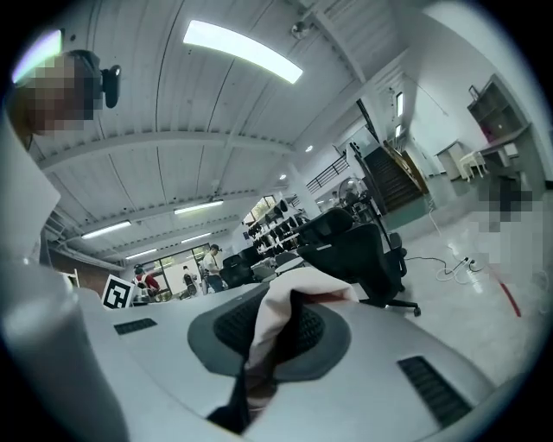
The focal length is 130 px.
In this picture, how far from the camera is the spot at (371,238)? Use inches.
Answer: The camera is 22 in from the spot at (371,238).
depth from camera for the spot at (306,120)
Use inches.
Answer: Estimated at 89 in.
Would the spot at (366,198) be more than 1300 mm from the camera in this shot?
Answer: Yes
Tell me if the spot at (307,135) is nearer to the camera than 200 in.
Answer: Yes
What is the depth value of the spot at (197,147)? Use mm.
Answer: Around 1803 mm.
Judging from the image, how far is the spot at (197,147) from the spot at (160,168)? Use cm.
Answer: It comes to 76 cm.
